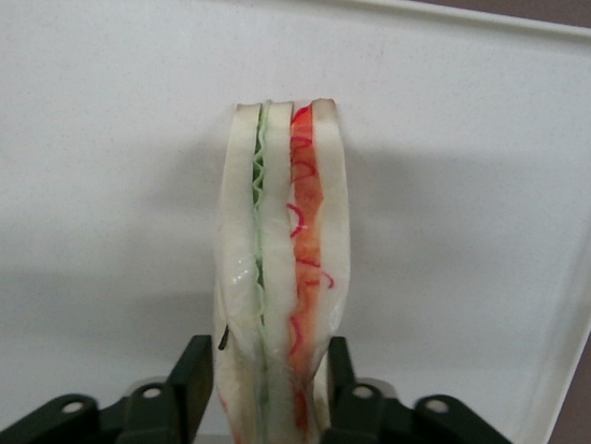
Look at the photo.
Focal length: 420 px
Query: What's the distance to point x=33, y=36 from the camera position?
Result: Roughly 0.181 metres.
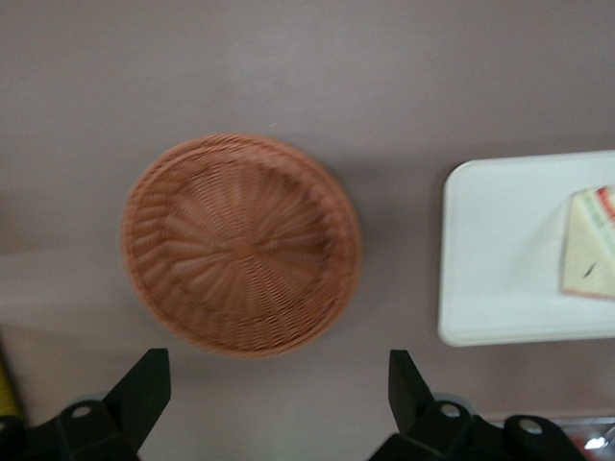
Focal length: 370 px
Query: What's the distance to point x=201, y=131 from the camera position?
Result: Roughly 0.463 metres.
